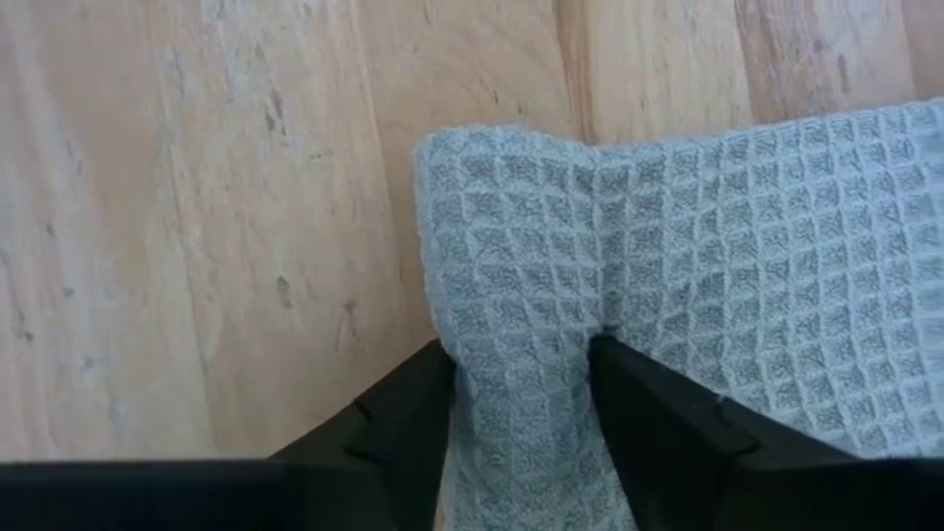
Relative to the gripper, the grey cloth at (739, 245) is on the right.
